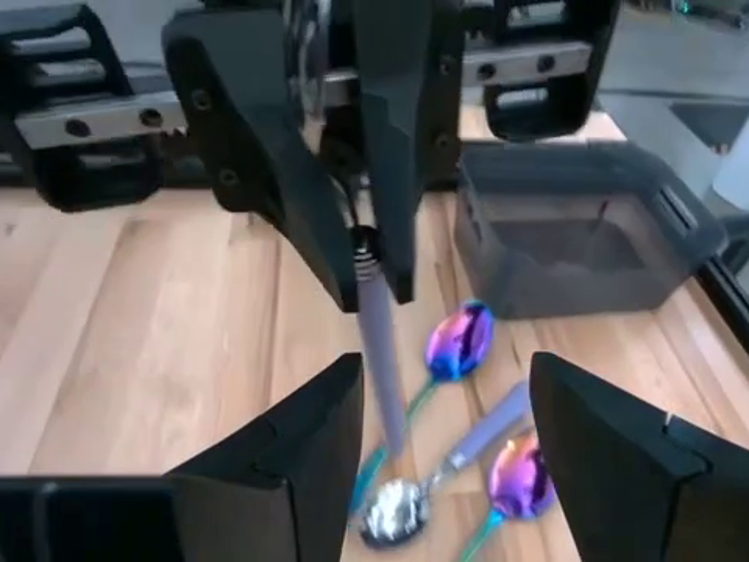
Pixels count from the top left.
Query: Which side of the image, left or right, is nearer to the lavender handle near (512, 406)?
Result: Right.
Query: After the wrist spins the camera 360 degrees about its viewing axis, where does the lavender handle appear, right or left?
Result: Right.
